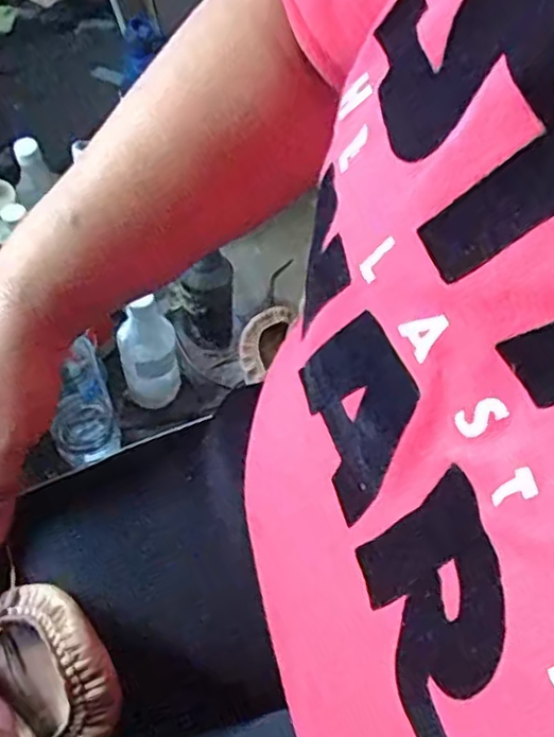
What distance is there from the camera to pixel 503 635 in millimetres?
139

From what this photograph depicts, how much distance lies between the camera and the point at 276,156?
0.331 meters

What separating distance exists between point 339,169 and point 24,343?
0.161 metres

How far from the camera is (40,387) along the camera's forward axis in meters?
0.308

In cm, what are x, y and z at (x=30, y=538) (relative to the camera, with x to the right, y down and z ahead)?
(-11.7, 8.1, 30.9)

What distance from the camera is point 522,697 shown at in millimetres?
130

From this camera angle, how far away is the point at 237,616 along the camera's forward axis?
30.9 centimetres

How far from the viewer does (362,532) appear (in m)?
0.198

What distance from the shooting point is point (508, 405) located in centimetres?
16.1

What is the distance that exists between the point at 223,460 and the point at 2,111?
1.037 metres

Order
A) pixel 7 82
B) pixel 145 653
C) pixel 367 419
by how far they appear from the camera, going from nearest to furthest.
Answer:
pixel 367 419 → pixel 145 653 → pixel 7 82

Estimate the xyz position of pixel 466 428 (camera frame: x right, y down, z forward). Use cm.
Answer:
(4.5, 1.6, 16.7)

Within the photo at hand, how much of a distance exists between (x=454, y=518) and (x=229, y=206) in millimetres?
212

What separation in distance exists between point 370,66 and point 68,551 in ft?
0.758

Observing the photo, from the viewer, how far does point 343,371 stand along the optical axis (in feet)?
0.665

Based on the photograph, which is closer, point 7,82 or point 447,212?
point 447,212

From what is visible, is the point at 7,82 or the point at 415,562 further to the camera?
the point at 7,82

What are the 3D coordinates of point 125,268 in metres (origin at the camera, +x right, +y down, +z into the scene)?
(-0.070, -0.043, 0.318)

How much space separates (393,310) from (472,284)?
0.022 metres

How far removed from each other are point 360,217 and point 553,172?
5.3 centimetres

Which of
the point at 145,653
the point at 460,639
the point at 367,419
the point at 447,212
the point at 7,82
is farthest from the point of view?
the point at 7,82

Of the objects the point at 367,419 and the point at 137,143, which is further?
the point at 137,143

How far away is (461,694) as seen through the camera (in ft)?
0.481
